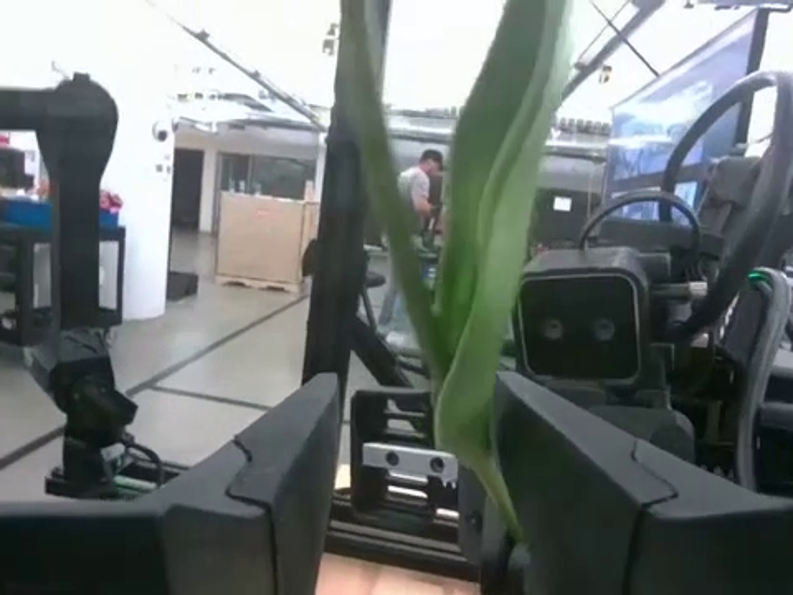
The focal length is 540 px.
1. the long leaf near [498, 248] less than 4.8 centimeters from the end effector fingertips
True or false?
True
